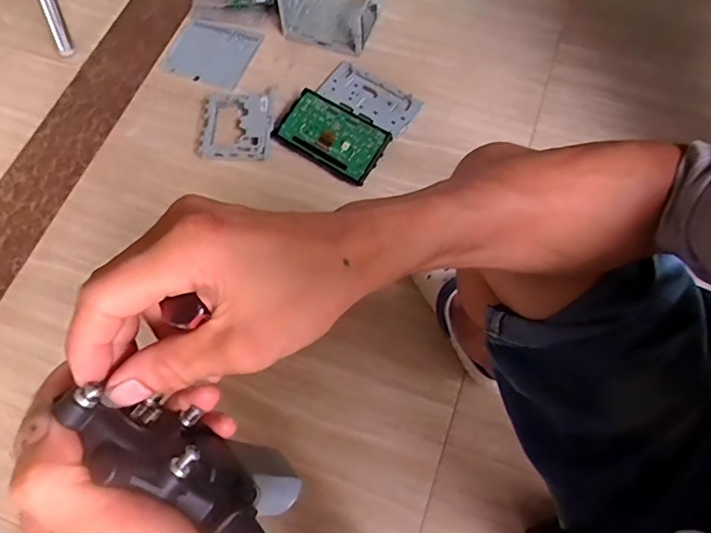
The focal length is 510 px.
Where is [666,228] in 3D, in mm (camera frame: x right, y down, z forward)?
(188, -23, 309)

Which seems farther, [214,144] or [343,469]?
[214,144]

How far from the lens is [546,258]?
313mm

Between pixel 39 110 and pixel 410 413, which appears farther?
pixel 39 110

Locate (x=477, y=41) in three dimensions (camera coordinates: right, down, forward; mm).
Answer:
(244, -449, 1022)

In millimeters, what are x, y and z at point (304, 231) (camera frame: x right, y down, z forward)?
(-23, -16, 234)

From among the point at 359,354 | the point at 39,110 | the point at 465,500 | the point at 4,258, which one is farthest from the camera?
the point at 39,110

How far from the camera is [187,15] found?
108.2cm

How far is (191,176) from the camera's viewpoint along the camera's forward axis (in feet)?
3.137

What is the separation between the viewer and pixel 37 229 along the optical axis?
940 millimetres

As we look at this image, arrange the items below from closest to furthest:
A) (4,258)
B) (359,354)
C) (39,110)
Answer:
(359,354) → (4,258) → (39,110)

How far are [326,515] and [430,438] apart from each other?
18.9 cm

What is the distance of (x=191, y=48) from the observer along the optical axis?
1.067m

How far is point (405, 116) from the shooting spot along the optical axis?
38.49 inches

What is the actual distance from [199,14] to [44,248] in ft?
1.878

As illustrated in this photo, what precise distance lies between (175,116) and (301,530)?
2.573 ft

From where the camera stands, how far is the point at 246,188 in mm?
935

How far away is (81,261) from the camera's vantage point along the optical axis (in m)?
0.904

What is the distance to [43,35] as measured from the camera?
3.514 ft

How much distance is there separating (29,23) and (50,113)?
232 millimetres

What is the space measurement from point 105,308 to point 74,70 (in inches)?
41.85

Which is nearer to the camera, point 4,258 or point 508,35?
point 4,258

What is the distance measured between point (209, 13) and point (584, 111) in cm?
79.0
